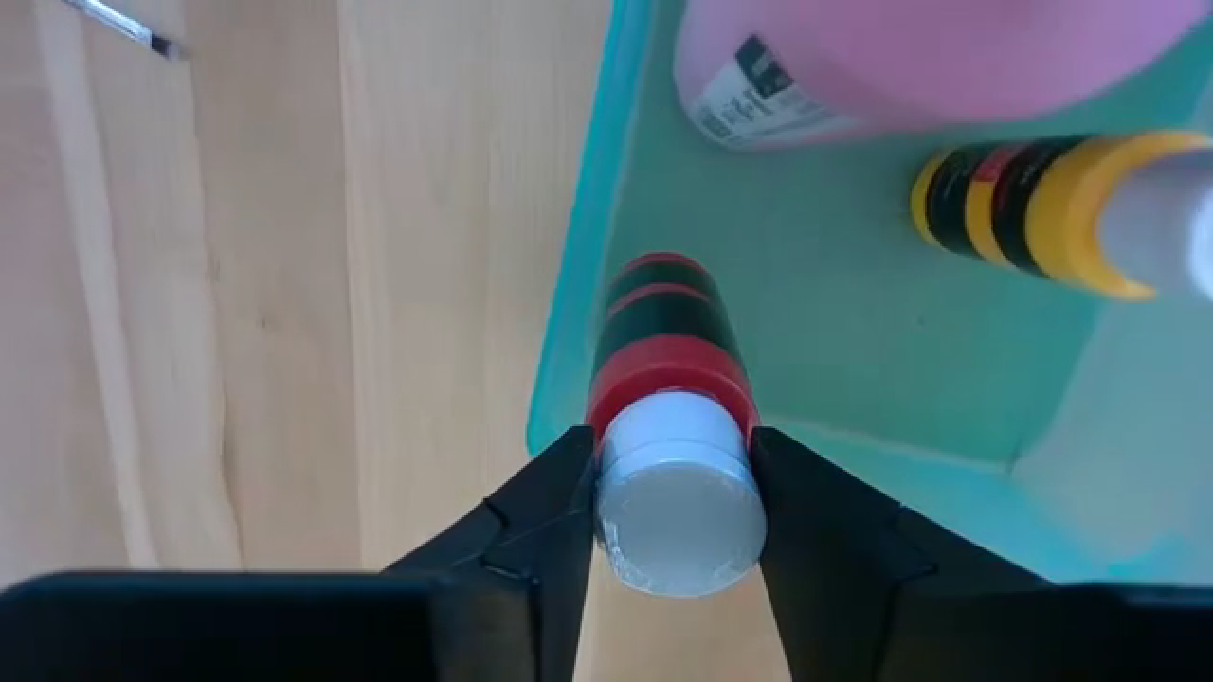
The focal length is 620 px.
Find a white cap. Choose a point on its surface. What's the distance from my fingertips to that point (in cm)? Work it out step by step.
Where the fingertips would meet: pixel (669, 454), depth ≈ 11.0 cm
White cap: pixel (679, 512), depth ≈ 9.1 cm
Forward = object depth − fingertip depth = 9.1 − 11.0 = -1.9 cm
Right of the fingertips ≈ 0.0 cm
Down from the fingertips ≈ 0.5 cm
Straight-line distance = √(forward² + right² + down²) = √((-1.9)² + 0.0² + 0.5²) = 2.0 cm
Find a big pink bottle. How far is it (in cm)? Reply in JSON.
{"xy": [802, 72], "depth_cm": 7.2}
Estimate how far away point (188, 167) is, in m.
0.20
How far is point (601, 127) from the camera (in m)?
0.19
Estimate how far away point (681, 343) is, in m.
0.12
